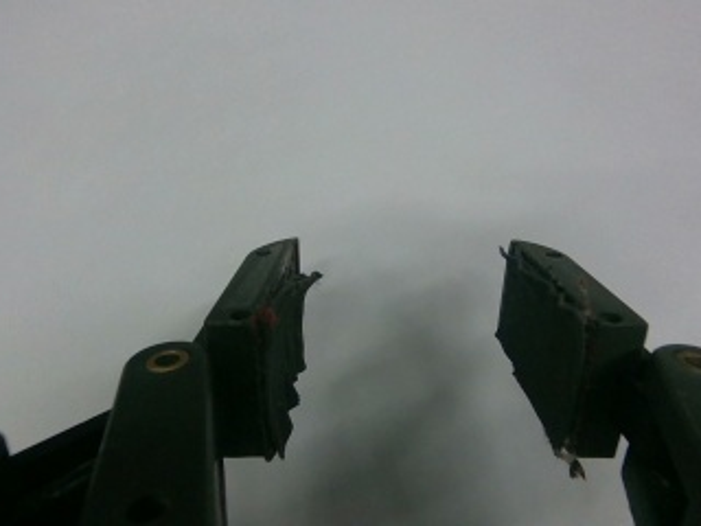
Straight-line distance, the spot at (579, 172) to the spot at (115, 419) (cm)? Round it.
~14 cm
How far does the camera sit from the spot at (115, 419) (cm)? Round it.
~6 cm
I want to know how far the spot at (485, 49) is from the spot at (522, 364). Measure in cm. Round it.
~13 cm
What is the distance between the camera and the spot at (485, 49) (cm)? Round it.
~18 cm
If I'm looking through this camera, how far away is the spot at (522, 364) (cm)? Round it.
~9 cm
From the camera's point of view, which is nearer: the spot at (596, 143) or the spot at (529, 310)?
The spot at (529, 310)
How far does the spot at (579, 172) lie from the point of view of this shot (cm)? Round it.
~15 cm
